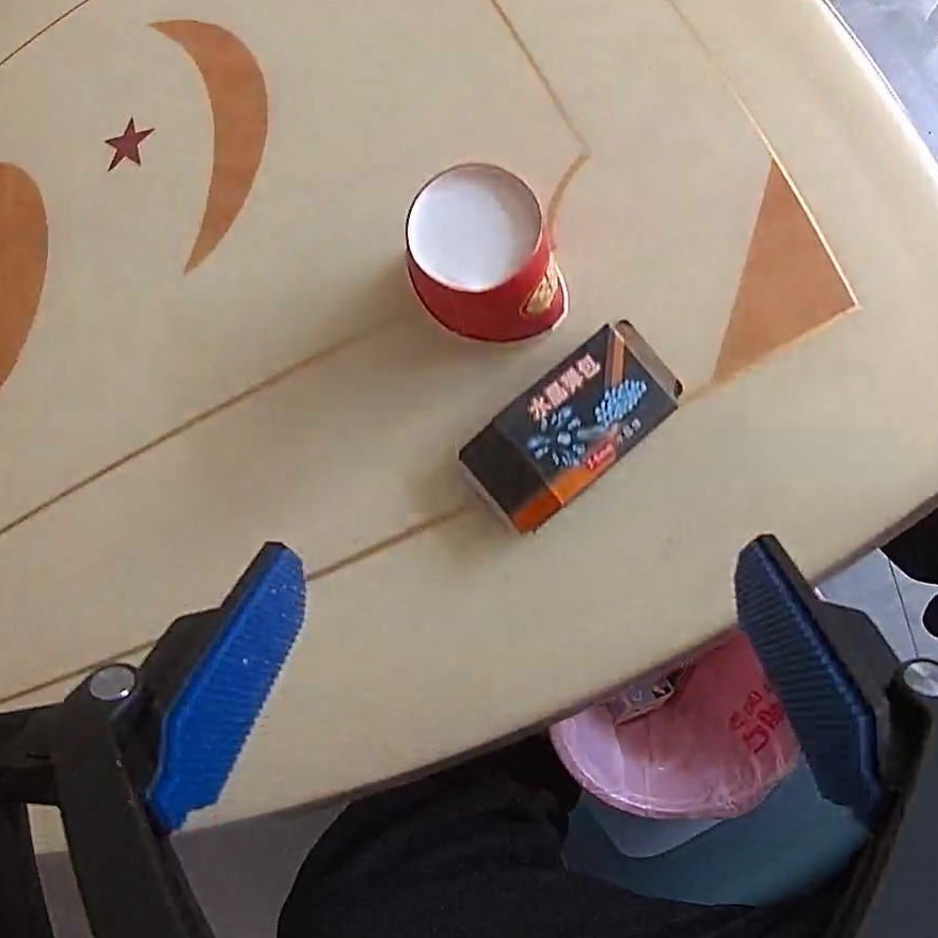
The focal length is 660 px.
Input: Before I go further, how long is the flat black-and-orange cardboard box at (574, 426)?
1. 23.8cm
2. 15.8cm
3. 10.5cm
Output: 3.
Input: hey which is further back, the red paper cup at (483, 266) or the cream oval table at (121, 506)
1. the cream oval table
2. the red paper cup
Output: 1.
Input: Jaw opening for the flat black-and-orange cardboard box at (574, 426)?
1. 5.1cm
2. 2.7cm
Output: 1.
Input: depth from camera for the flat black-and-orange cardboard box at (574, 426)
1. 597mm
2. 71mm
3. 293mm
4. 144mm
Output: 3.
